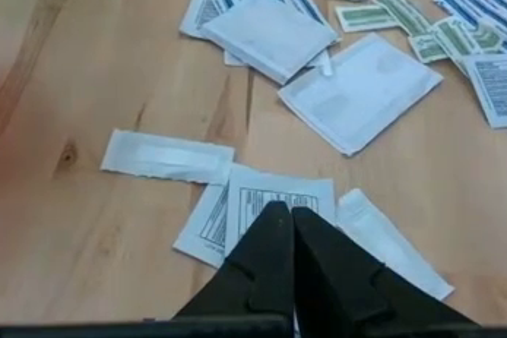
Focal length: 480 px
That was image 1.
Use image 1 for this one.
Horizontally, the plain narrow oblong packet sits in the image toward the left.
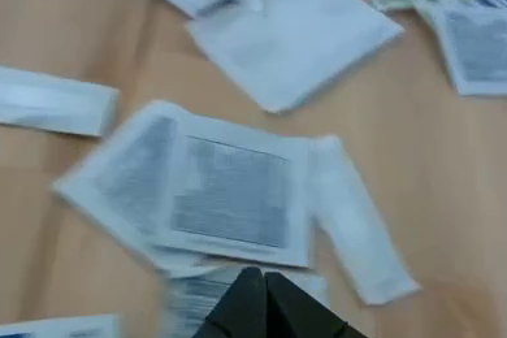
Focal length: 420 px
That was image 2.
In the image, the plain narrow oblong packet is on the right.
